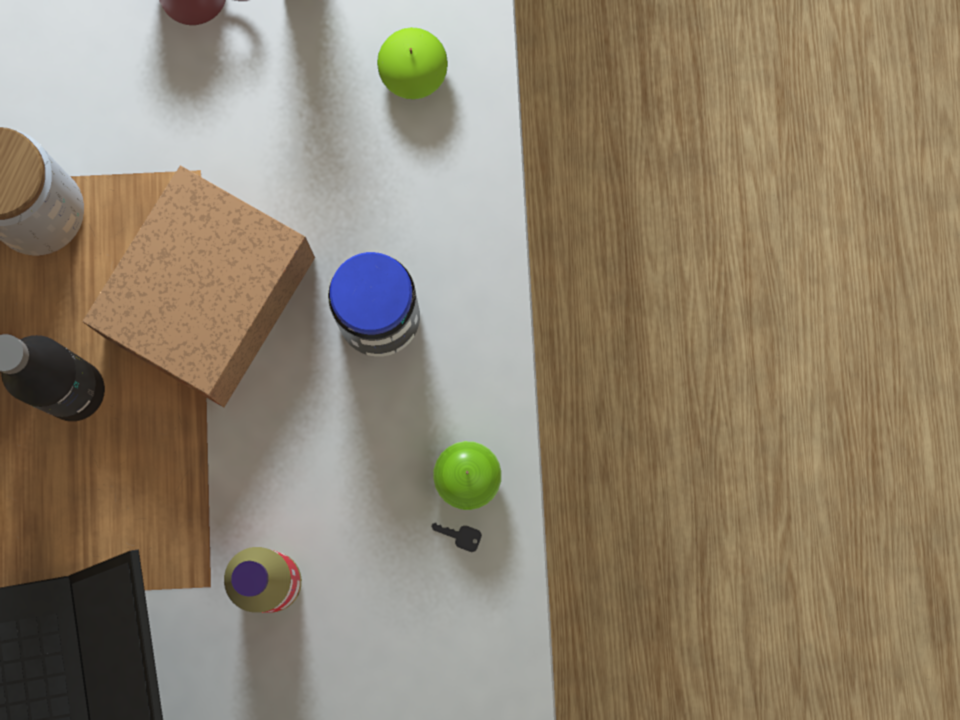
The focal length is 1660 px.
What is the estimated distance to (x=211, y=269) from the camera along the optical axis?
1.507 meters

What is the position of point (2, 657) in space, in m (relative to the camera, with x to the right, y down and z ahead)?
(-0.440, 0.274, 1.533)

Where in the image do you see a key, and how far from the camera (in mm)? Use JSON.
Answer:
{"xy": [461, 536], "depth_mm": 1559}

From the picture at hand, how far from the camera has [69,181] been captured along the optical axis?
5.112ft

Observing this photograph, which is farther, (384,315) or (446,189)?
(446,189)

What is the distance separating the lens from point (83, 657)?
1.520m

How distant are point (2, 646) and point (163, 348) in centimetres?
31.8

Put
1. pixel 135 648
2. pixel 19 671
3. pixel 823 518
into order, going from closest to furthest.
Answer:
pixel 135 648 → pixel 19 671 → pixel 823 518

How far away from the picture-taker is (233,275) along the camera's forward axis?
4.942 ft

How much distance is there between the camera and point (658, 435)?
2.494 metres

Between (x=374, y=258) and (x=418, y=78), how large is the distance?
0.674ft

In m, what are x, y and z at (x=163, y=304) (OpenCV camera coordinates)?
(-0.286, -0.050, 1.502)

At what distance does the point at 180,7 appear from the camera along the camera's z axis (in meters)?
1.589

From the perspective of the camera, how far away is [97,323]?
1500 mm

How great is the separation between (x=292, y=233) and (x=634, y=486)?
43.02 inches

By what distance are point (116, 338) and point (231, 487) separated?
0.182m

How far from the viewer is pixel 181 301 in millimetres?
1503
